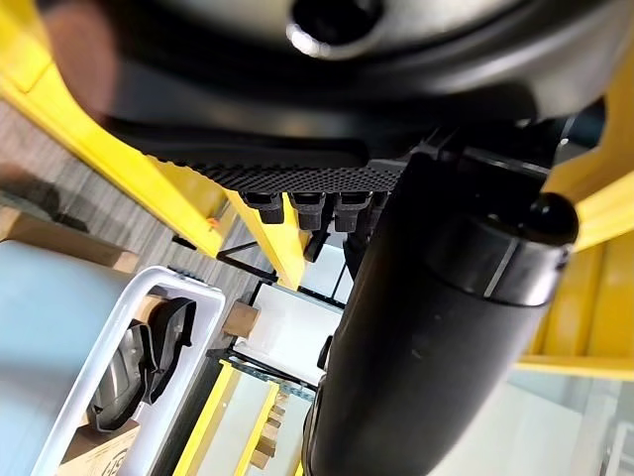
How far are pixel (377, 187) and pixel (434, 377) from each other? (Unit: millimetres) 55
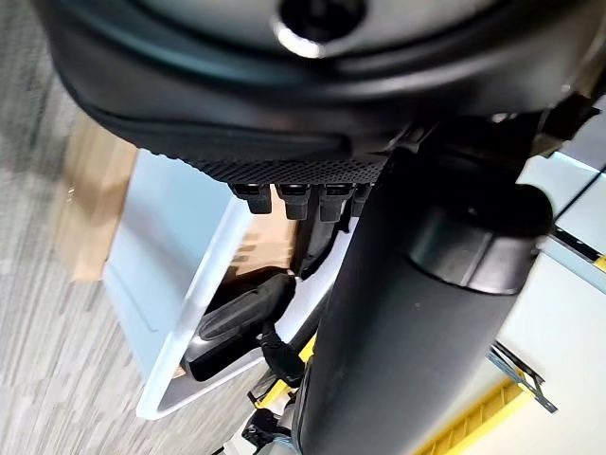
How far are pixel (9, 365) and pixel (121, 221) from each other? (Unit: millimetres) 649
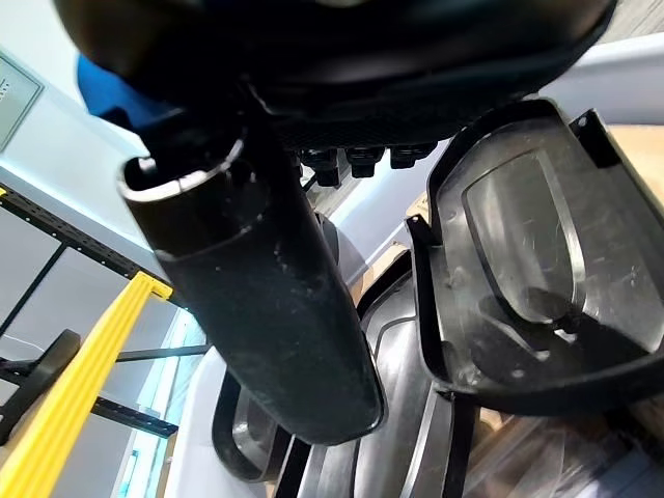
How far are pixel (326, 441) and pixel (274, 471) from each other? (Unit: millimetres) 264
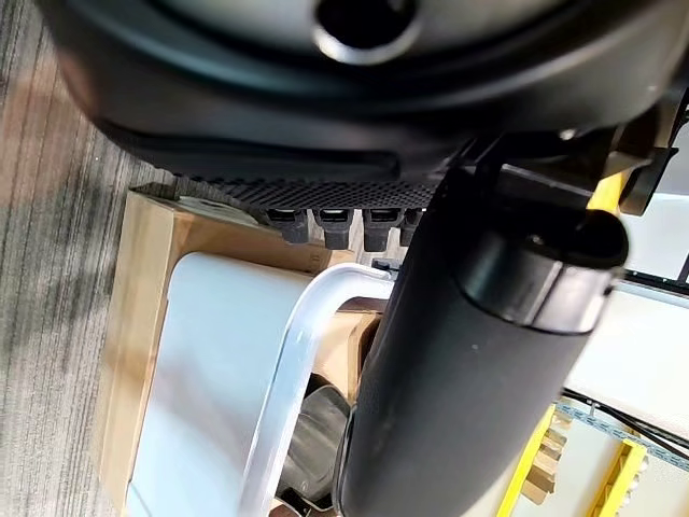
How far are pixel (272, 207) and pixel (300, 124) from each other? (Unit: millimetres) 56
